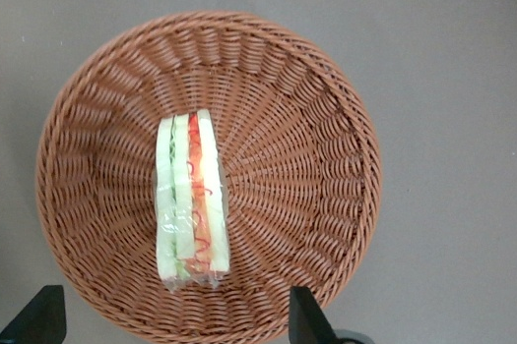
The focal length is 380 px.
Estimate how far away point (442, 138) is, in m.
0.38
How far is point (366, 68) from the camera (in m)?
0.37
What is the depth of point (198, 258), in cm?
27.2
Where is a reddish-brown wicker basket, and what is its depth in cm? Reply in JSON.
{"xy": [296, 140], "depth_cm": 36.1}
